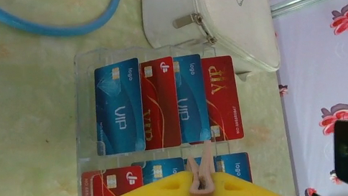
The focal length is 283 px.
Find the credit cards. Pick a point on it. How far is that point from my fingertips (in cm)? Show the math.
Where the fingertips would meet: pixel (202, 169), depth ≈ 9.5 cm
Credit cards: pixel (160, 103), depth ≈ 26.9 cm
Forward = object depth − fingertip depth = 26.9 − 9.5 = 17.4 cm
Right of the fingertips ≈ -3.8 cm
Down from the fingertips ≈ -0.8 cm
Distance = √(forward² + right² + down²) = √(17.4² + (-3.8)² + (-0.8)²) = 17.8 cm
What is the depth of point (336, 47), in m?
0.77
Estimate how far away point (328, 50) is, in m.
0.78
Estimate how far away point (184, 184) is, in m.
0.08
